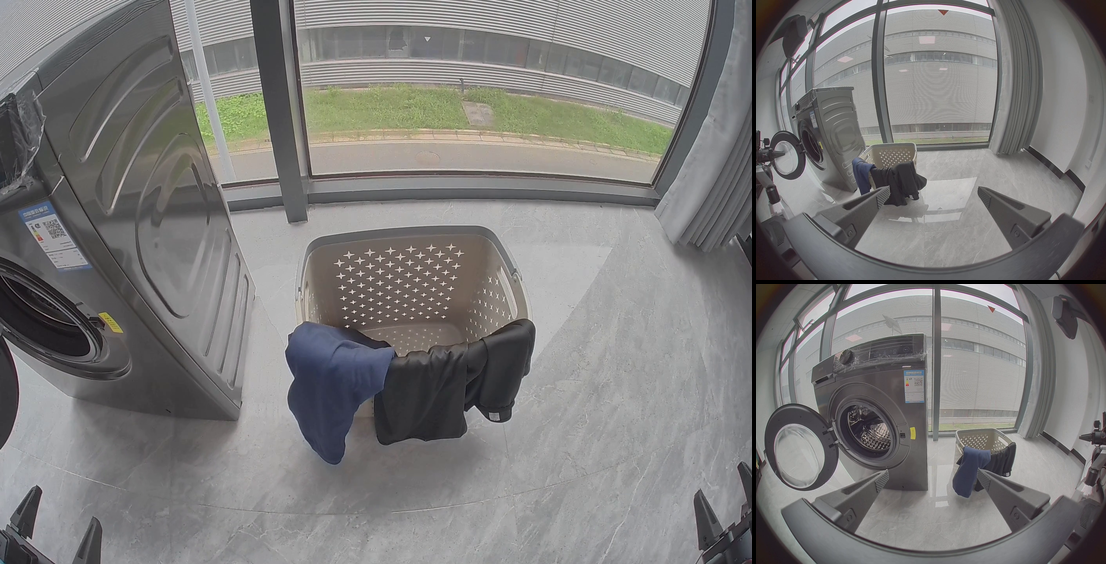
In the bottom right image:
How far back from the lens is the clothes at (971, 466)? 430 mm
Which is the more faraway one, the point at (925, 501) or the point at (954, 464)? The point at (954, 464)
I need to know which is nearer the camera, the point at (968, 418) or the point at (912, 482). The point at (912, 482)
The point at (943, 462) closer than 400 mm to the lens? No
Which one's nearer, the point at (869, 455) or the point at (1009, 441)? The point at (869, 455)
Measure the straight-line distance from the clothes at (971, 466) to the point at (912, 482). 353 mm
what is distance between the point at (1009, 441) and the point at (968, 418) 726 mm
